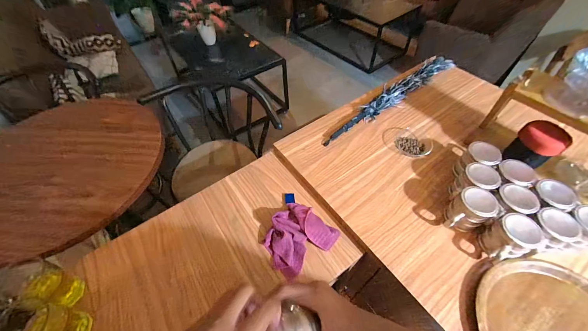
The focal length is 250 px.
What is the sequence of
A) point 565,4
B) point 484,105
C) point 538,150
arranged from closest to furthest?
point 538,150 → point 484,105 → point 565,4

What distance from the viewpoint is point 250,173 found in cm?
73.3

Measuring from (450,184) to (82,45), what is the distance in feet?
8.49

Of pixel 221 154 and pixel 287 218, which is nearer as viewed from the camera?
pixel 287 218

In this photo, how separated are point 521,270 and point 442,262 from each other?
150mm

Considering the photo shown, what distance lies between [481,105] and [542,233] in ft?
1.72

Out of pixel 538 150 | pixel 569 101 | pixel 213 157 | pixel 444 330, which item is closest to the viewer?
pixel 444 330

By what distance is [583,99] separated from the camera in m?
0.52

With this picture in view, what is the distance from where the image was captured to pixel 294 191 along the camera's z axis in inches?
27.13

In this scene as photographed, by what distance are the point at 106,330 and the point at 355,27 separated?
2.89m

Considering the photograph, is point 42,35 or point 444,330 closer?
point 444,330

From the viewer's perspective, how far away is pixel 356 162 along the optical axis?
0.71 m

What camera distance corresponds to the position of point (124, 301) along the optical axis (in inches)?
21.38

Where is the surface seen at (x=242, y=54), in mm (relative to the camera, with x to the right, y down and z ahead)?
(-447, -973, 2161)

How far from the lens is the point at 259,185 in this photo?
0.71m

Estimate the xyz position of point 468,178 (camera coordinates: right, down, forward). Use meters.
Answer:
(0.419, 0.032, 0.593)

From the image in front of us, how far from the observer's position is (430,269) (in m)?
0.53

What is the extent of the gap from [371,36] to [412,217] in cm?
239.7

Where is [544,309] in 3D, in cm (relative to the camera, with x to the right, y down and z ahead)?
(47.6, 27.4, 47.0)

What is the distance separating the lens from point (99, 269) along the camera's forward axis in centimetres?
57.8

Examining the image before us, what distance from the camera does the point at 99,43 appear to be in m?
1.90

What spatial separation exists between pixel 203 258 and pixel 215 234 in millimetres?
62

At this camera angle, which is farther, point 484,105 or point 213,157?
point 213,157
